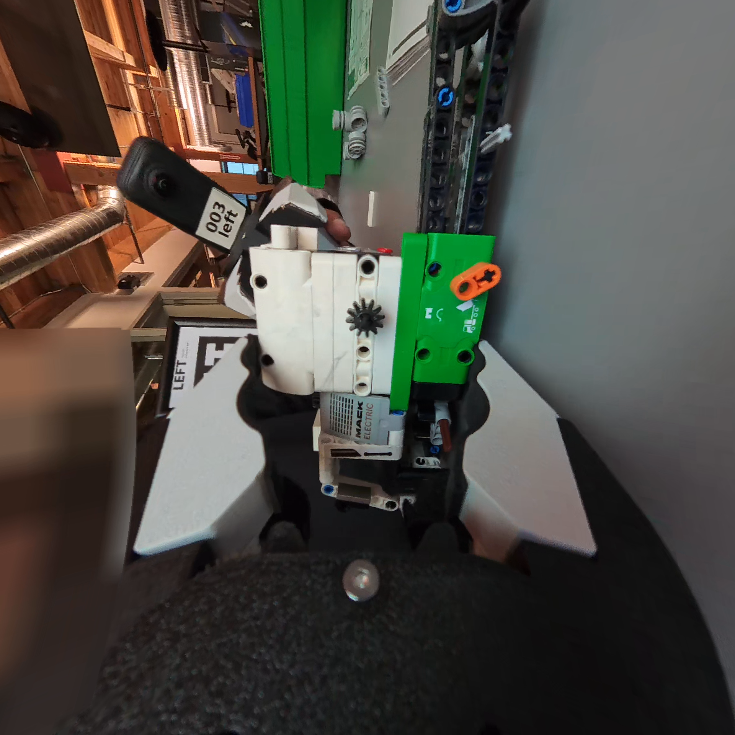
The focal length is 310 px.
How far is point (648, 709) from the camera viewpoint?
0.125 feet

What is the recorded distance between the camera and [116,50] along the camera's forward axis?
4392 mm

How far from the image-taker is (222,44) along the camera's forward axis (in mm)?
1049

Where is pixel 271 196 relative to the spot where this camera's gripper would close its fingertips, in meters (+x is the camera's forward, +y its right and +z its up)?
(0.077, -0.070, 0.112)

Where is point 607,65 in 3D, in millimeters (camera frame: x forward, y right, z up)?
(84, 65, 82)

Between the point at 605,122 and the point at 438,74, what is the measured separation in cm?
5.9

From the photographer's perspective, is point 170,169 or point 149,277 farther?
point 149,277

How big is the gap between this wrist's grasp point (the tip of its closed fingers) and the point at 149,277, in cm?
505.9

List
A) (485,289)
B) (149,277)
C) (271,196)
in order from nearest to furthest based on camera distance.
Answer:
(485,289) < (271,196) < (149,277)

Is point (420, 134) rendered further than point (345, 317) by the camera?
Yes

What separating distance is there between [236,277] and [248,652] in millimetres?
201

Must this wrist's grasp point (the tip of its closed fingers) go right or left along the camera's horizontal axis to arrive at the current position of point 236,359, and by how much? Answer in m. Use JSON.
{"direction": "left", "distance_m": 0.047}

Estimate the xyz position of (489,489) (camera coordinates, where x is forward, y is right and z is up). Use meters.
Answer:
(0.068, 0.027, -0.027)

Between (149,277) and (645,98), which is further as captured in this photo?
(149,277)

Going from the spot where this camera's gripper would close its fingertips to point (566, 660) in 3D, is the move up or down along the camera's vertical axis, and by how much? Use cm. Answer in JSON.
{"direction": "down", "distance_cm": 5.5}

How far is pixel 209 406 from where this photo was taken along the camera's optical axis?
91 mm

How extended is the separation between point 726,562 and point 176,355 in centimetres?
82.6

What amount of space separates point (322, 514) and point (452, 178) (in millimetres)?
309

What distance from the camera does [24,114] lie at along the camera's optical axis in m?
2.605

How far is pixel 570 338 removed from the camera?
3.95 inches

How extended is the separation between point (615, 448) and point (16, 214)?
4877mm

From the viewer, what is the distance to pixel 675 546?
7.5cm

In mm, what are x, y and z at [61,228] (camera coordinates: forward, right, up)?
(2576, -2557, 1159)

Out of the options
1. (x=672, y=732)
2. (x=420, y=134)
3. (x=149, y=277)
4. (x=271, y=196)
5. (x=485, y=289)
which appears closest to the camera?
(x=672, y=732)

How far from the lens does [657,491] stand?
0.258 feet

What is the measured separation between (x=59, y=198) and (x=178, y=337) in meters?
3.959

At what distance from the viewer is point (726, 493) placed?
0.066 m
